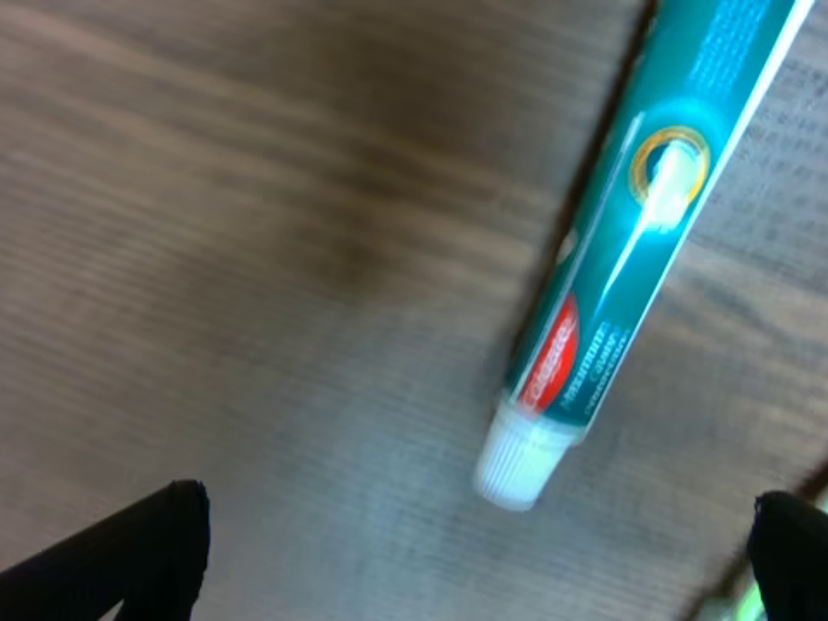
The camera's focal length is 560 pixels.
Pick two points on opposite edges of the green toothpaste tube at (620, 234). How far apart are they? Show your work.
Physical span ≈ 2.1 cm
Edges: (577, 212), (670, 261)
Span in the image = sqrt((670 - 577)^2 + (261 - 212)^2) = 105 px
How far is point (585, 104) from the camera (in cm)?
12.3
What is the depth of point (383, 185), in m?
0.131
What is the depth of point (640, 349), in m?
0.136
